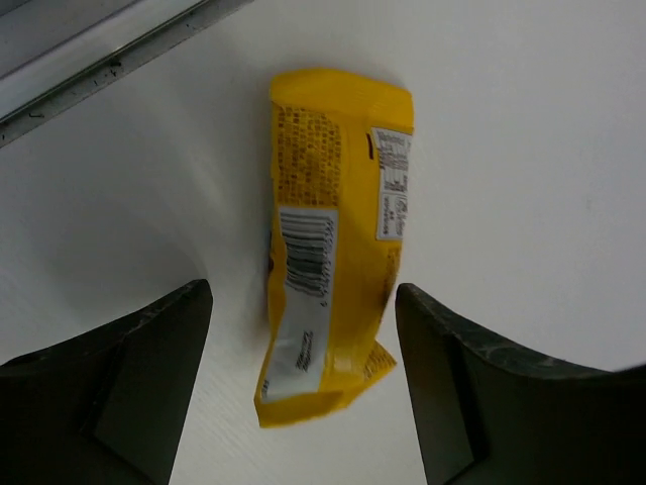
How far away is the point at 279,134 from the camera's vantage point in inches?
5.02

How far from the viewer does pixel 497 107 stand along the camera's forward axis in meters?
0.175

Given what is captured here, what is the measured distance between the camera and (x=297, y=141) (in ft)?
0.416

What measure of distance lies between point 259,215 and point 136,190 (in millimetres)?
43

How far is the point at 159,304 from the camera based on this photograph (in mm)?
117

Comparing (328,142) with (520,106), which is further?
(520,106)

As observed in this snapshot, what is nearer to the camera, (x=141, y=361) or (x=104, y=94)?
(x=141, y=361)

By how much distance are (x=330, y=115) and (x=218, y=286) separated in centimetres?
7.5

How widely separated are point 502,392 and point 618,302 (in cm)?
27.5

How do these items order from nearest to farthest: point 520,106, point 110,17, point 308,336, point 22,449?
point 22,449 → point 110,17 → point 308,336 → point 520,106

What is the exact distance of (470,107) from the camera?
169 millimetres

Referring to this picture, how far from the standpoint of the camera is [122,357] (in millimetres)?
86

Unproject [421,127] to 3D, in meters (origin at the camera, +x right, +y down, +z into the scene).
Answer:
(0.043, -0.049, 0.163)

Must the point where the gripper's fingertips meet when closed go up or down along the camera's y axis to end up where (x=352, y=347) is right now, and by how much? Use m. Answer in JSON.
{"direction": "down", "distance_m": 0.021}

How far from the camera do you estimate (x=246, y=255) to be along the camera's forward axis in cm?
15.2

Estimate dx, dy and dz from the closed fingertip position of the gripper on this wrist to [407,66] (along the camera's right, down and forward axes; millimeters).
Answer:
(40, -86, 2)

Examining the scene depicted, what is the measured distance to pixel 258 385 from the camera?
153mm

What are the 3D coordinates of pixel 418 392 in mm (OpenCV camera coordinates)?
(30, 43, 117)

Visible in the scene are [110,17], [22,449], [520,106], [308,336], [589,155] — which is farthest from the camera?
[589,155]

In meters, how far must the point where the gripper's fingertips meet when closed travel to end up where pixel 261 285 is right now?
0.019

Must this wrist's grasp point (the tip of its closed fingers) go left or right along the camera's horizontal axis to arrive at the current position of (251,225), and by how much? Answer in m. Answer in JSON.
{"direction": "left", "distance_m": 0.019}

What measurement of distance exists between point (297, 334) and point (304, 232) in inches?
1.53

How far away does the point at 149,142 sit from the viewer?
0.126 metres

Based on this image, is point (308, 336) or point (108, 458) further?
point (308, 336)

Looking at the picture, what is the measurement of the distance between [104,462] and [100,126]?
3.64 inches

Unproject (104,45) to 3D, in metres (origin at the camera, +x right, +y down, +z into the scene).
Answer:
(-0.063, -0.059, 0.116)

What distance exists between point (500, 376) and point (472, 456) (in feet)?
0.072
